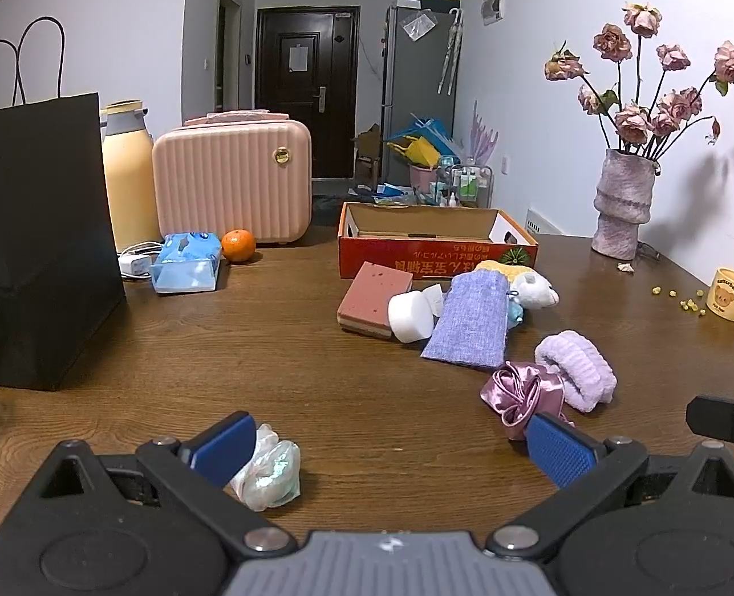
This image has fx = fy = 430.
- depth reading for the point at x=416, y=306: 50.0 cm
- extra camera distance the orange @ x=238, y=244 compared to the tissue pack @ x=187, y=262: 11.2 cm
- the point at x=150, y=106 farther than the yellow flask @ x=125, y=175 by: 177.8 cm
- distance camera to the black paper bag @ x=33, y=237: 37.1 cm
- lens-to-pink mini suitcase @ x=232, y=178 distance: 74.0 cm
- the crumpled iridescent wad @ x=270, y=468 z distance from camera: 29.4 cm
